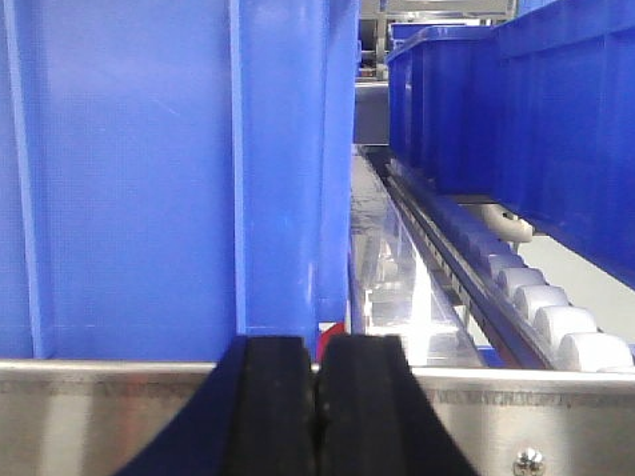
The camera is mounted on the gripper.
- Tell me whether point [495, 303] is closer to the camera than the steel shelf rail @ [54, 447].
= Nope
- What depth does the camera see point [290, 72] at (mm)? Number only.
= 208
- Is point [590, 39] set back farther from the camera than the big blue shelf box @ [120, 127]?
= Yep
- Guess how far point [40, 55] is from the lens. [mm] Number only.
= 200
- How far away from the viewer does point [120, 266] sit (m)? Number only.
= 0.227
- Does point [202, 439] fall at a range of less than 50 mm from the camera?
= Nope
